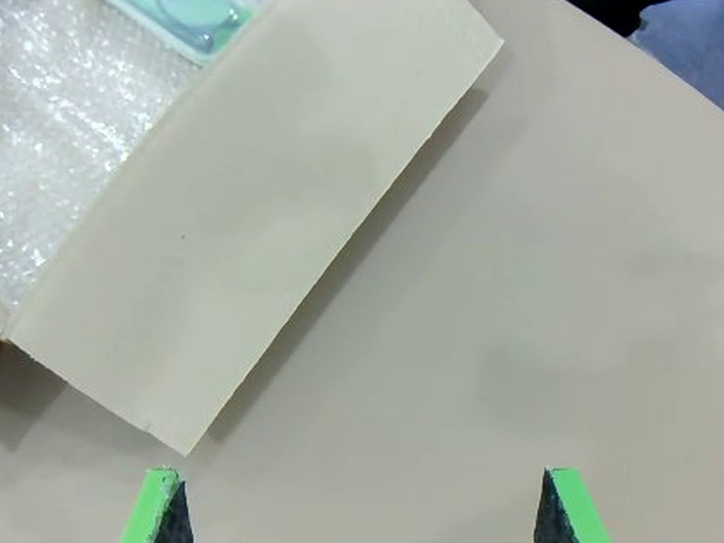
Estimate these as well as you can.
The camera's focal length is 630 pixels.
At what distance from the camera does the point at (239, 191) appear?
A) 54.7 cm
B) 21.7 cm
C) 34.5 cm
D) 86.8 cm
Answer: C
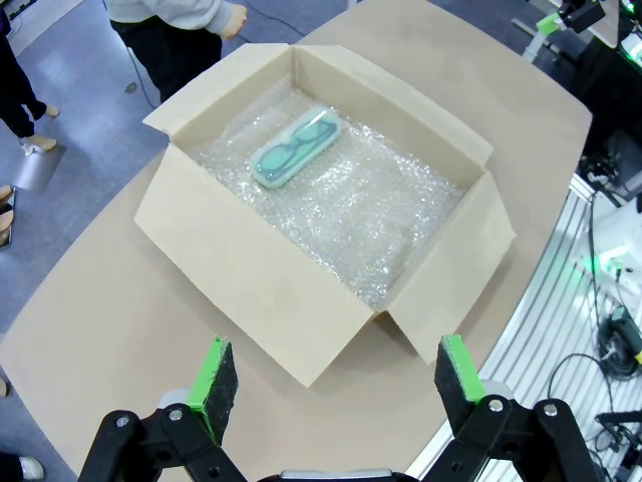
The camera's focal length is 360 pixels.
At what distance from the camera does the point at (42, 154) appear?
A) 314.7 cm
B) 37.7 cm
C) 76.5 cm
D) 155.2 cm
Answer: D
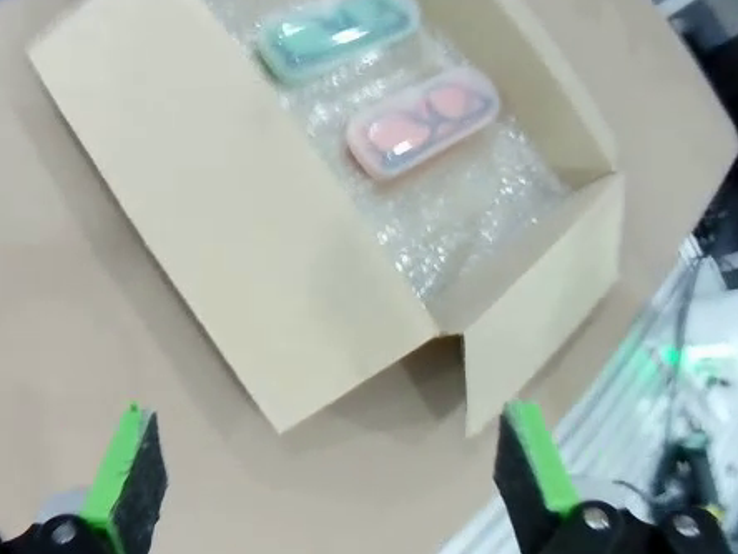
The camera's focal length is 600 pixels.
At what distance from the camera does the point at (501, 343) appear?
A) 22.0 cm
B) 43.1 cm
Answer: B
